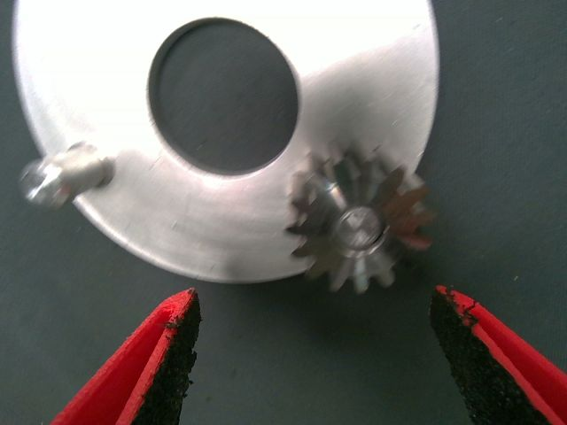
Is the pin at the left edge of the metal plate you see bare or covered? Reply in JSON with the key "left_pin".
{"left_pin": "bare"}

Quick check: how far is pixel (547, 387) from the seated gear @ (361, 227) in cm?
5.1 cm.

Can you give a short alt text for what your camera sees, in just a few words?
Metal plate with one gear mounted

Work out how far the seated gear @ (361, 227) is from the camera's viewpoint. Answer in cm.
9.5 cm.

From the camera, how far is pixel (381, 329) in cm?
14.9 cm.

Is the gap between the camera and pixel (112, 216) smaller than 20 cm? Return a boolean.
True

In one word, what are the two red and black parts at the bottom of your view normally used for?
Gripping

